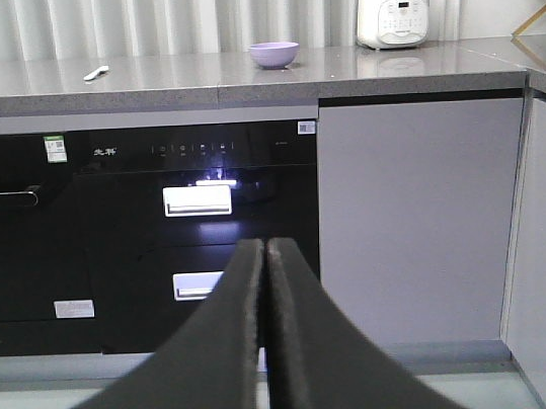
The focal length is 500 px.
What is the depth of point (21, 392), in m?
1.382
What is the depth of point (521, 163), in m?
1.160
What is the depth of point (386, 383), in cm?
6.4
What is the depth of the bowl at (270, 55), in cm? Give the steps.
True span ≈ 12.2 cm
Edge pixels: (250, 55), (295, 55)
Apparent span = 295 - 250 = 45 px
Distance from the camera = focal length × true span / apparent span = 500 × 12.2 / 45 = 135.6 cm
